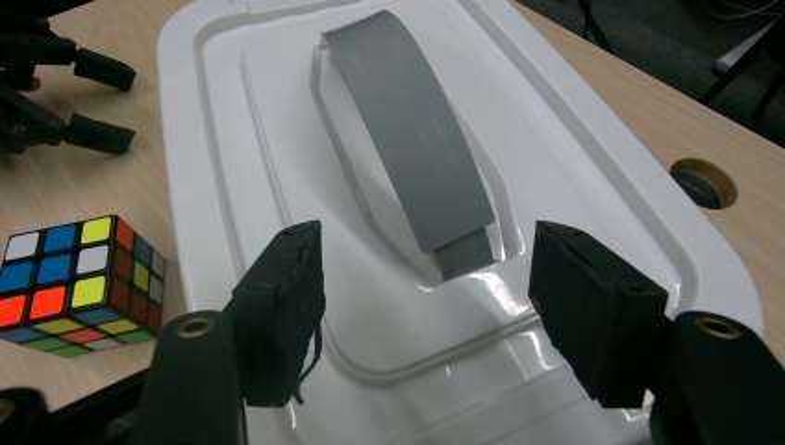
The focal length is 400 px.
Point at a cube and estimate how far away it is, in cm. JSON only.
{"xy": [82, 267], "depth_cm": 20.7}
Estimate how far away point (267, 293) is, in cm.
6.8
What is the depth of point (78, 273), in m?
0.20
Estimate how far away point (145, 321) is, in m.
0.23
